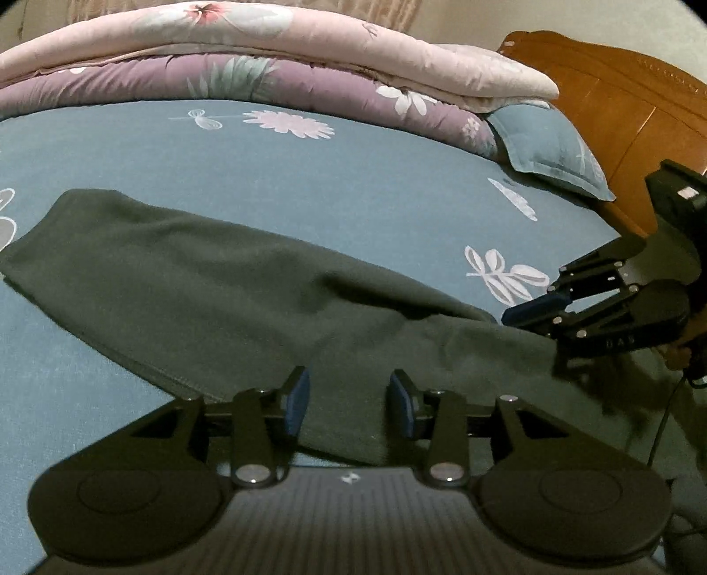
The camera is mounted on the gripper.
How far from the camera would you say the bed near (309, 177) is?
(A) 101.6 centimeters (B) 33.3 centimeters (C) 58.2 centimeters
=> (B)
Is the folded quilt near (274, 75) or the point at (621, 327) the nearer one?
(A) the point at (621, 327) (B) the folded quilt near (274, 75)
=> (A)
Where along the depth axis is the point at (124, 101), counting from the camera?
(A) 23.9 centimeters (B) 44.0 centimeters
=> (B)
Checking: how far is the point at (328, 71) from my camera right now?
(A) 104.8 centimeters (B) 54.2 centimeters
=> (B)
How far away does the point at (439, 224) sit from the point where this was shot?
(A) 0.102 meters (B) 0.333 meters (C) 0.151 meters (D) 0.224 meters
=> (B)
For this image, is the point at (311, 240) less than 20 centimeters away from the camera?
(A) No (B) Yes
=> (A)
